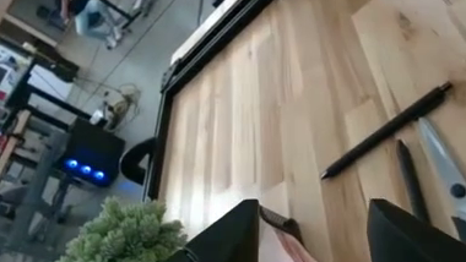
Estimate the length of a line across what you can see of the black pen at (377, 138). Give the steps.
Actual span ~ 14.5 cm
Edge pixels: (322, 178), (451, 86)
Apparent span = sqrt((451 - 322)**2 + (178 - 86)**2) = 158 px
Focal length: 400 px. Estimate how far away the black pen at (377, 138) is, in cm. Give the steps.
Distance from the camera = focal length * actual span / apparent span = 400 * 14.5 / 158 = 36.7 cm
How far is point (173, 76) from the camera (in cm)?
84.7
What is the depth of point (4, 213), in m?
3.309
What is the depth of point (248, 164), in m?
0.512
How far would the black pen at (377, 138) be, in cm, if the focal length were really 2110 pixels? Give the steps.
Distance from the camera = focal length * actual span / apparent span = 2110 * 14.5 / 158 = 193.6 cm
